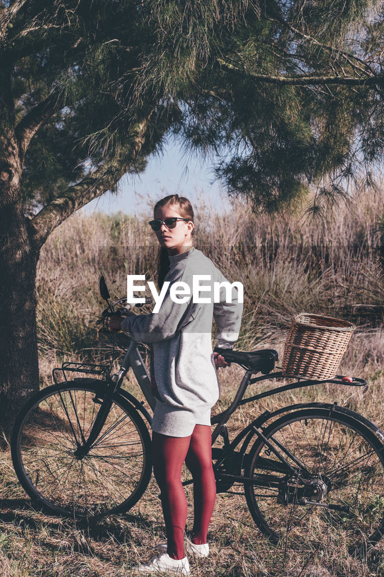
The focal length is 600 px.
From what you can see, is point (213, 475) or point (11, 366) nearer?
point (213, 475)

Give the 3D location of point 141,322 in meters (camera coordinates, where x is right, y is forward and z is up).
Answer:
(-0.22, 2.57, -0.14)

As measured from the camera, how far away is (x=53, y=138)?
5.99 metres

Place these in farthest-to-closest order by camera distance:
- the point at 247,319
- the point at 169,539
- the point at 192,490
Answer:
the point at 247,319 → the point at 192,490 → the point at 169,539

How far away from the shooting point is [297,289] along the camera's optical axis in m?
7.71

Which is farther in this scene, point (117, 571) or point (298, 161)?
point (298, 161)

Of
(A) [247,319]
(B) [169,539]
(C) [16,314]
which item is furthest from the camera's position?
(A) [247,319]

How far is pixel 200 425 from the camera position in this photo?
8.84 ft

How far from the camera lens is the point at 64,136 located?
19.6 feet

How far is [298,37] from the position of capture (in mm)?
4414

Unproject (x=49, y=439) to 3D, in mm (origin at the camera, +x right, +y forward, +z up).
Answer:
(-989, 4166, -1047)

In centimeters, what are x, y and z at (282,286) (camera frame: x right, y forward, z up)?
(115, 775, 3)

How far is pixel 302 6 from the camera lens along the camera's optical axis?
155 inches

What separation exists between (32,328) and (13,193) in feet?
3.41

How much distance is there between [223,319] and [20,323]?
2.28 m

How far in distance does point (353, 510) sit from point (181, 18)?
2763mm

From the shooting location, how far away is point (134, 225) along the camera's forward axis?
10292mm

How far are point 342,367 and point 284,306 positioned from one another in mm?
1561

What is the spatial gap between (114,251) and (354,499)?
6.78 m

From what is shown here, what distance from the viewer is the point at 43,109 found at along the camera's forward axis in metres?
4.68

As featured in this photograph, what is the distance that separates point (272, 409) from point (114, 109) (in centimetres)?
271

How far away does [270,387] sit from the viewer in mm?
5664

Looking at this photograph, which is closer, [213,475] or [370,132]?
[213,475]
